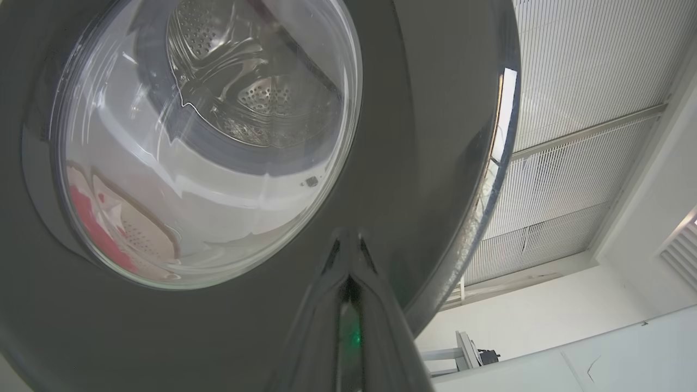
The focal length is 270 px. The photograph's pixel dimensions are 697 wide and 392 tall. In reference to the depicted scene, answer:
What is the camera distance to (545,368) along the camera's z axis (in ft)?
3.867

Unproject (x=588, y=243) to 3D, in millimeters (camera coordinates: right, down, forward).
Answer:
(2161, 324, 2309)

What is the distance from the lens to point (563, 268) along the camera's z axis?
2336 mm

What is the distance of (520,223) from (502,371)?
1182 mm

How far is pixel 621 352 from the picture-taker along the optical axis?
1107 mm

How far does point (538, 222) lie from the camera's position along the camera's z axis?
2.029m

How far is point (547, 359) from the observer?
1196 mm

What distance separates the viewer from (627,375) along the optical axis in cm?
105.2

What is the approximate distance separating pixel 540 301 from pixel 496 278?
1.247ft

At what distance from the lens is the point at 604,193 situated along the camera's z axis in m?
1.911

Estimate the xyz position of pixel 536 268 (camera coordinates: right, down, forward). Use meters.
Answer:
(1.733, 0.564, 2.404)

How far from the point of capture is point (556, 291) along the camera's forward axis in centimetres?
222.0

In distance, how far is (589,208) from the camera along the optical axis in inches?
78.87

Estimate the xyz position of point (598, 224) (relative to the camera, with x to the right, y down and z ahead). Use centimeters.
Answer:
(211.5, 14.2, 215.8)
